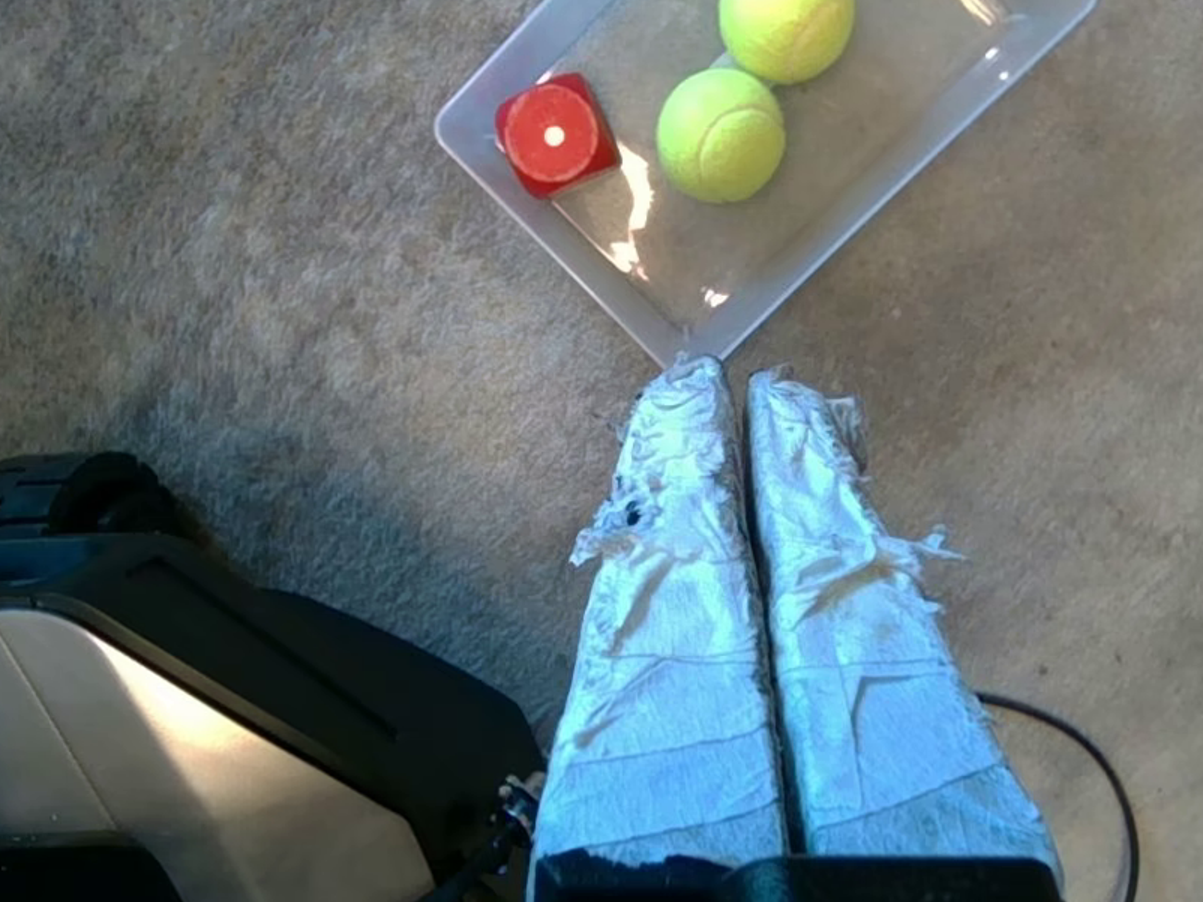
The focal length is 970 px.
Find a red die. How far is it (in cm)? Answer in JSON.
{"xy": [555, 137], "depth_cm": 47.5}
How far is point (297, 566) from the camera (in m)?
0.593
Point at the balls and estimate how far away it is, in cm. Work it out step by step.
Location: (720, 137)
Opposite edges: (720, 69), (720, 201)
Apparent size = 201 - 69 = 132 px
True size ≈ 6.2 cm
Depth = focal length · true size / apparent size = 970 · 6.2 / 132 = 45.6 cm
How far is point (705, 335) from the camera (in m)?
0.536
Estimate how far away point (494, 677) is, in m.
0.612
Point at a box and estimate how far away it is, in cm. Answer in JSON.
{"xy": [1041, 15], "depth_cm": 48.0}
